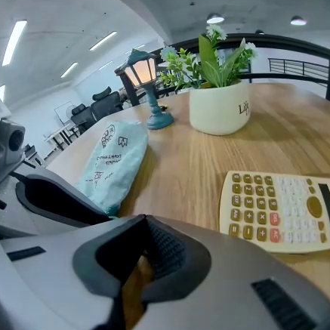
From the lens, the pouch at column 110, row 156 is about 6.7 in away.
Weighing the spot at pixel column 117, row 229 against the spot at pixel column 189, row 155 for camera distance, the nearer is the spot at pixel column 117, row 229.
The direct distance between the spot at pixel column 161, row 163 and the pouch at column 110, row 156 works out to 3.2 in.
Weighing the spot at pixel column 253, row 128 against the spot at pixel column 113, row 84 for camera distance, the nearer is the spot at pixel column 253, row 128.
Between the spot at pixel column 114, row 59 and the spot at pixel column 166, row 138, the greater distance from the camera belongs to the spot at pixel column 114, row 59.
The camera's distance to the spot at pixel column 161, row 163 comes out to 6.8 in.
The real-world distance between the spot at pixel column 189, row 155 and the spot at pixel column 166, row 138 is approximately 2.9 in.
